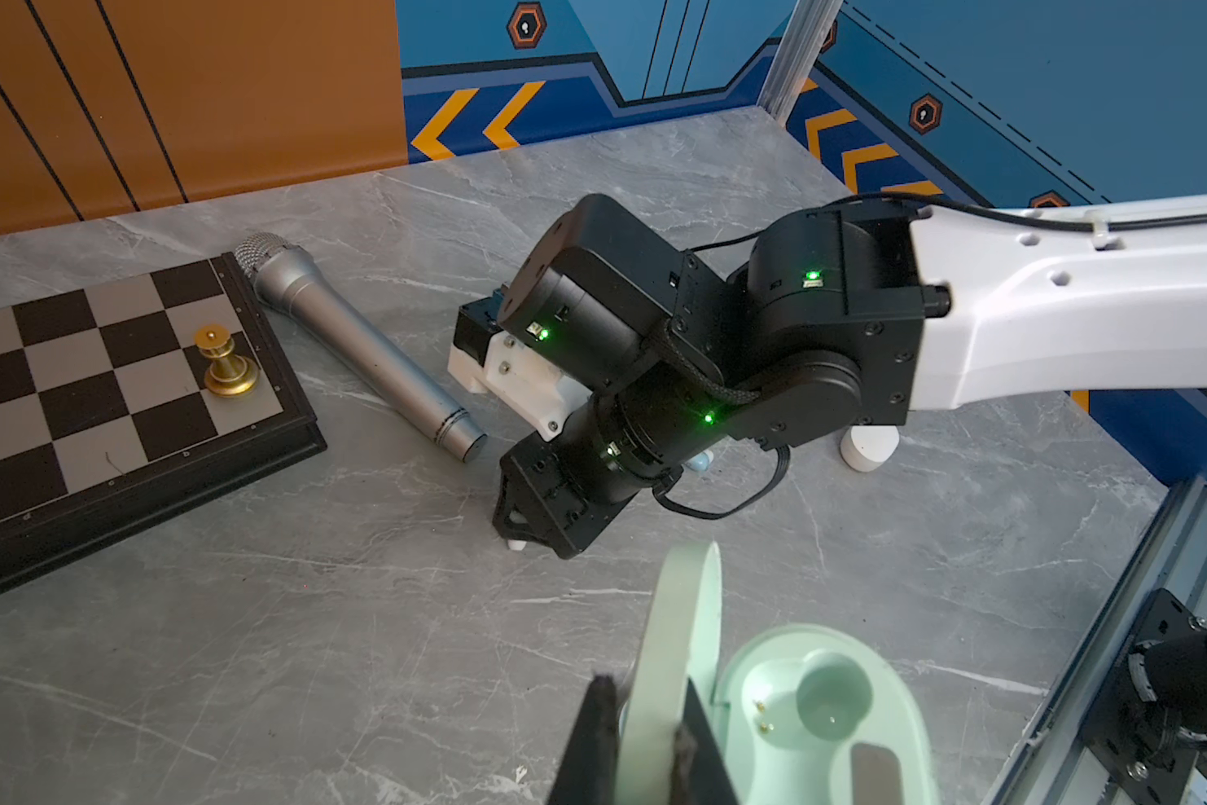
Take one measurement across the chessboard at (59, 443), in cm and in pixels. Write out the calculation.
Actual span ≈ 16.0 cm
Endpoints: (1, 309), (104, 545)
Span in the image = √((104 − 1)² + (545 − 309)²) = 257 px
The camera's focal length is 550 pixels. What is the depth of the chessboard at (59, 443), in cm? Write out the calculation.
Depth = focal length × actual span ÷ span in the image = 550 × 16.0 ÷ 257 = 34.2 cm
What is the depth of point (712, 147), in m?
0.752
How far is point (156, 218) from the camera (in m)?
0.455
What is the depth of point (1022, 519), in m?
0.528
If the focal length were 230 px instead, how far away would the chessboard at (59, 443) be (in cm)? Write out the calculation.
Depth = focal length × actual span ÷ span in the image = 230 × 16.0 ÷ 257 = 14.3 cm
